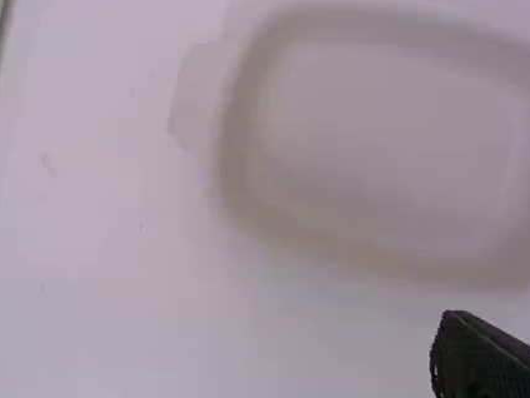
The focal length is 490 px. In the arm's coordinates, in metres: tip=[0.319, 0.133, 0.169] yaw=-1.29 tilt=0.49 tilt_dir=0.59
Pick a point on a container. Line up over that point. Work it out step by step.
Container: at (398, 139)
Where the gripper would land: (259, 226)
Gap right in the picture ≈ 0.080 m
Gap up in the picture ≈ 0.051 m
Picture right, in the arm's axes = (cos(yaw), sin(yaw)) = (cos(-1.29), sin(-1.29)) = (0.277, -0.961)
Picture up, in the arm's axes = (-sin(yaw), cos(yaw)) = (0.961, 0.277)
Move = gap right × picture right + gap up × picture up = 0.080 × (0.277, -0.961) + 0.051 × (0.961, 0.277) = (0.071, -0.063) m
New position = tip + move = (0.319, 0.133) + (0.071, -0.063) = (0.390, 0.070) m
Length of the move = √(0.071² + (-0.063)²) = 0.095 m
Already lined up (within 0.02 m)? 0.095 ≥ 0.02, so no
